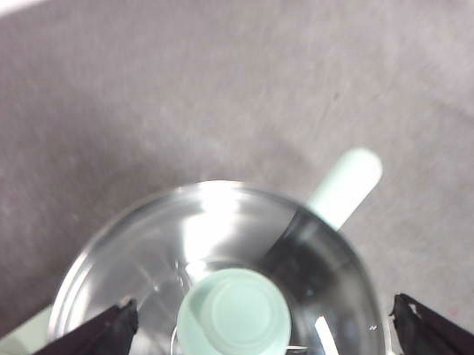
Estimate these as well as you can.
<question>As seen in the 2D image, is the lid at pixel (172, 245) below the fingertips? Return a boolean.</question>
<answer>False</answer>
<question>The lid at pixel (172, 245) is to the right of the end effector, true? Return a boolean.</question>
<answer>False</answer>
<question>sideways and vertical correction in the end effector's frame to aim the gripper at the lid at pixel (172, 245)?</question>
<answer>Left: 5.2cm, then down: 2.1cm</answer>
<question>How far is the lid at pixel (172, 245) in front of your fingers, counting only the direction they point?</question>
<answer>9.1cm</answer>
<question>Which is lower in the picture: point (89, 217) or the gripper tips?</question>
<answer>The gripper tips</answer>
